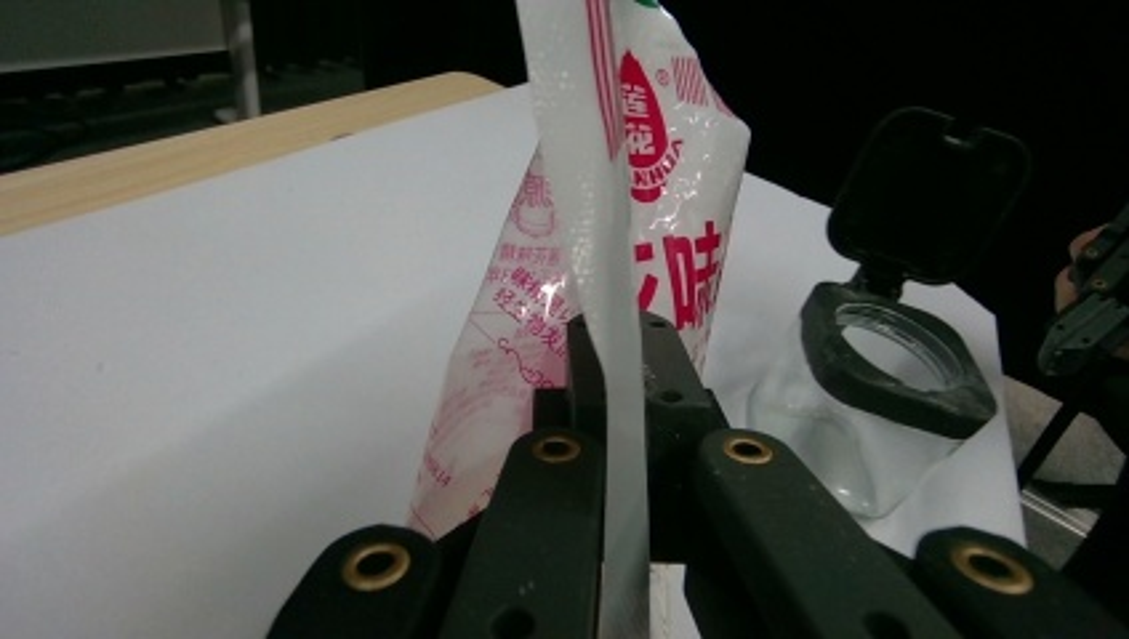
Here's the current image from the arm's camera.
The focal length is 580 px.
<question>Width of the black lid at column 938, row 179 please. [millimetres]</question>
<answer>Somewhere near 71 millimeters.</answer>
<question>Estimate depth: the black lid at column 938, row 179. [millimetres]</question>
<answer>Roughly 264 millimeters from the viewpoint.</answer>
